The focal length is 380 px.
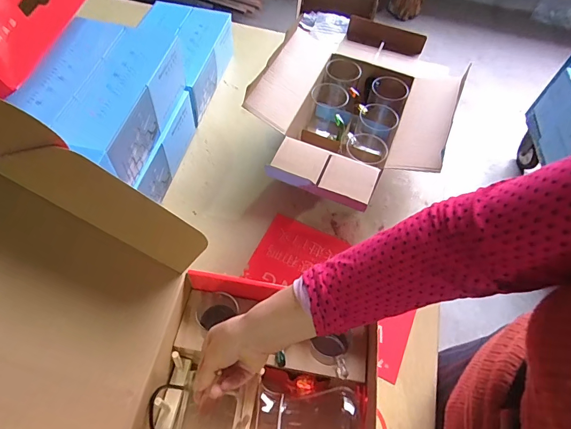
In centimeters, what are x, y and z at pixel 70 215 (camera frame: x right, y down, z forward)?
(-25.6, 0.1, 45.0)

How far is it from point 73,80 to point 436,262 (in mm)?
595

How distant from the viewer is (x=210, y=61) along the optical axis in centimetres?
85.0

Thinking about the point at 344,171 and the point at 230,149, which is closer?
the point at 344,171

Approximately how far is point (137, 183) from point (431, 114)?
0.55m

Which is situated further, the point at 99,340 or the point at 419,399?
the point at 419,399

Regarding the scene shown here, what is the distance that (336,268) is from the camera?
39.1cm

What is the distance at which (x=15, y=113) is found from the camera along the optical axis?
34.4 cm

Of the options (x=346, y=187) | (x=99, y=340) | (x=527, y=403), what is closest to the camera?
(x=527, y=403)

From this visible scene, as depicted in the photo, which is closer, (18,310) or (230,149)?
(18,310)

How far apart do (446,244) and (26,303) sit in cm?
42.4

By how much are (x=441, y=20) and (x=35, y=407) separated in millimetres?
2863

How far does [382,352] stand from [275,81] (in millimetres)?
532

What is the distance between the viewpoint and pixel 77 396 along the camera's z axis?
0.41 meters

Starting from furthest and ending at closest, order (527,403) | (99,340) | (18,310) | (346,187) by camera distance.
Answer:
(346,187) → (99,340) → (18,310) → (527,403)

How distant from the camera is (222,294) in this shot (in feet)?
1.86

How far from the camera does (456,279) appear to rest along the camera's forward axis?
0.34m

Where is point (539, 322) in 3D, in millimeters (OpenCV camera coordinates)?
(187, 79, 283)

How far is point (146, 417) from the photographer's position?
0.48m

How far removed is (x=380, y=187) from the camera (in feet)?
2.60

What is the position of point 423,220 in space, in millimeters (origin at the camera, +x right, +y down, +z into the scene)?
(127, 5, 351)

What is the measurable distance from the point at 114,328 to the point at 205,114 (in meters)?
0.55

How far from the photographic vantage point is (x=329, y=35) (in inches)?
68.90
